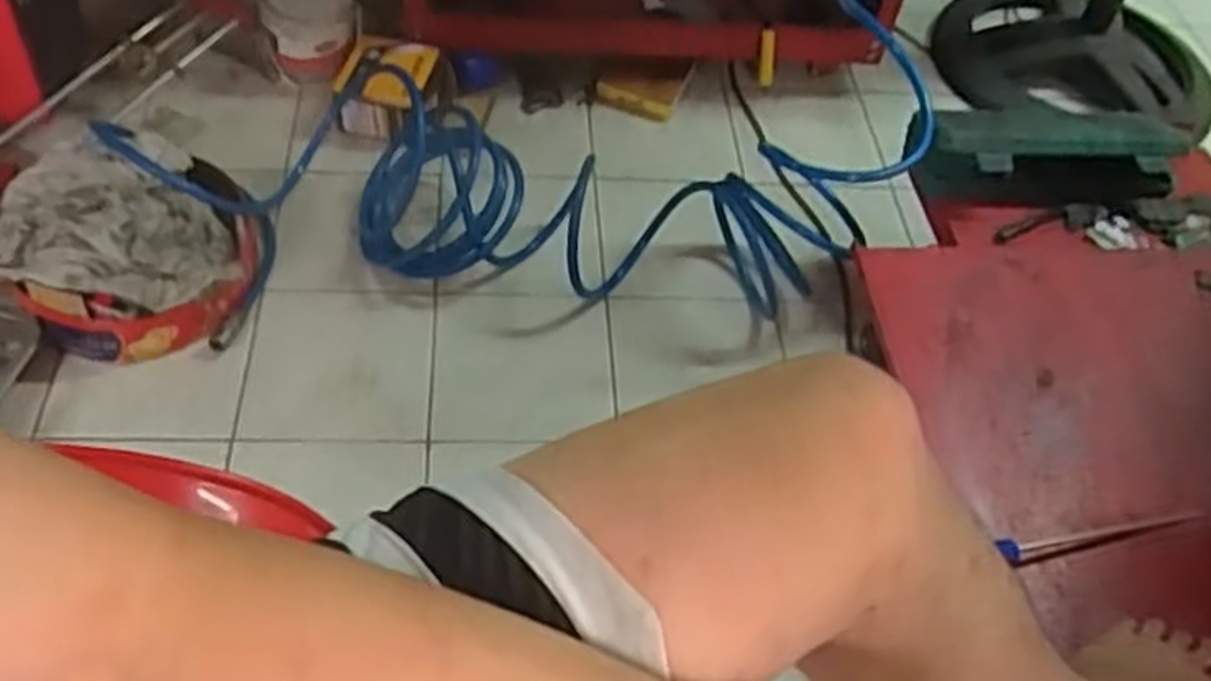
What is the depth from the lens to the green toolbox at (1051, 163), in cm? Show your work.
Opposite edges: (928, 147), (1186, 154)
Actual size across the line of sight ≈ 28.0 cm
Size in pixels = √((1186 - 928)² + (154 - 147)²) = 258 px
Focal length ≈ 1050 px
Distance = focal length × actual size / size in pixels = 1050 × 28.0 / 258 = 114.0 cm
